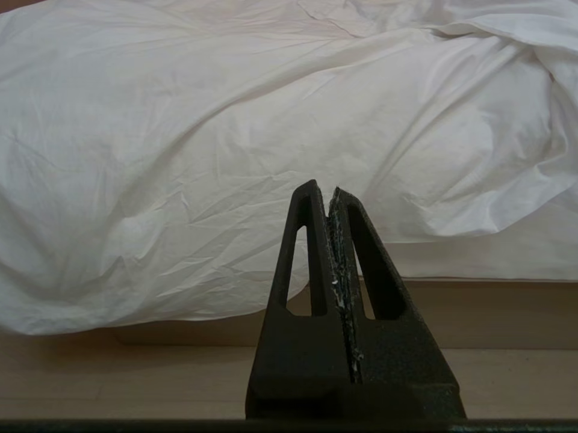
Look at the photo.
(1) What is the depth value of point (x=291, y=47)? Tell me briefly.
Solution: It's about 520 millimeters away.
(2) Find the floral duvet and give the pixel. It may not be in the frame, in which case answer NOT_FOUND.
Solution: NOT_FOUND
(3) From the camera, how far is point (x=99, y=382)? Tell me briefly.
Solution: Around 807 millimeters.
